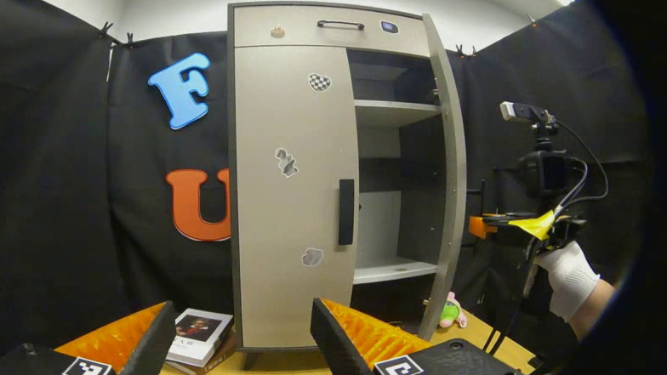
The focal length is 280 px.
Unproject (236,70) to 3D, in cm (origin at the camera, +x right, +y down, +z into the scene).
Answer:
(-18.8, -28.5, 49.8)

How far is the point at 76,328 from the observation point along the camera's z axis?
477 mm

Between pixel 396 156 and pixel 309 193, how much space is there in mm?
446

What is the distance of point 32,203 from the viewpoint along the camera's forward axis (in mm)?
405

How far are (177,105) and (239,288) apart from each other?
817mm

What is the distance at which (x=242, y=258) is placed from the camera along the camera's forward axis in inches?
20.32

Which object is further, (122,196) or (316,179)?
(122,196)

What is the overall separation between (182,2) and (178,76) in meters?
0.882

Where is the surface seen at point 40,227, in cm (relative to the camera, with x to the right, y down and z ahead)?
(-81.3, 14.0, 42.5)

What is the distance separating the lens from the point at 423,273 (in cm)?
64.4

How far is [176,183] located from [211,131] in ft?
0.853

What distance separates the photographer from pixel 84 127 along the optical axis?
618mm

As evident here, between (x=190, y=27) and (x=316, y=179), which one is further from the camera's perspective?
(x=190, y=27)

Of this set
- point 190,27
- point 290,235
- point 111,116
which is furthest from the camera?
point 190,27

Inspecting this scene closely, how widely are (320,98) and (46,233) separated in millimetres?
880

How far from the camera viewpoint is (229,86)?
0.495 meters

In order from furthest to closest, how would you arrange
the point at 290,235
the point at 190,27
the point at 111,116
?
the point at 190,27 → the point at 111,116 → the point at 290,235

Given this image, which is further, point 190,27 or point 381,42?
point 190,27

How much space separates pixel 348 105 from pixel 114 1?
1775 millimetres

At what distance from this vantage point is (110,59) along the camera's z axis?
74.4 centimetres

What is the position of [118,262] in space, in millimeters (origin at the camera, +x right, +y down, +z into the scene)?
(-800, 344, 768)

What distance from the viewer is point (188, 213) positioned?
2.895ft

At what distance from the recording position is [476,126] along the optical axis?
797 mm
